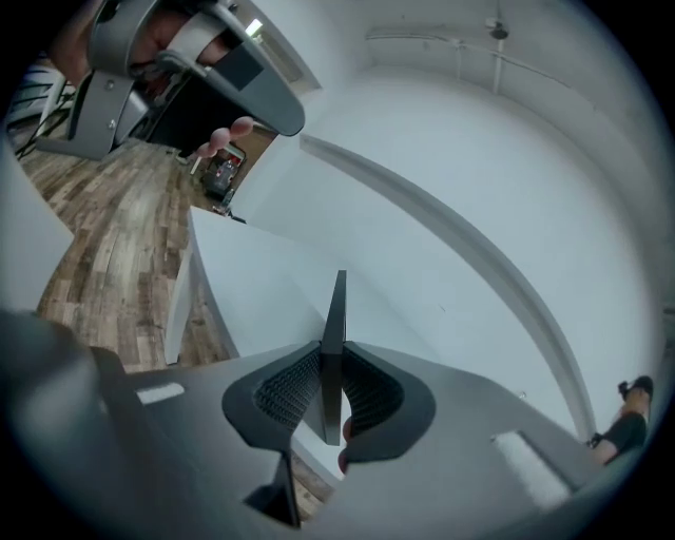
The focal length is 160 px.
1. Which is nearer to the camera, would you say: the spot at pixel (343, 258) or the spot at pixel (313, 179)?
The spot at pixel (343, 258).
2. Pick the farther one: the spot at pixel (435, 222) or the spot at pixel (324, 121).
The spot at pixel (324, 121).
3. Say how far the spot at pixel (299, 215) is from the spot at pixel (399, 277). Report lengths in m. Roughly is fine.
1.1 meters.
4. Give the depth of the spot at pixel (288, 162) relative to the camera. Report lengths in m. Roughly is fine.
1.7 meters.
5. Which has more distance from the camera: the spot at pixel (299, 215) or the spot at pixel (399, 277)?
The spot at pixel (299, 215).
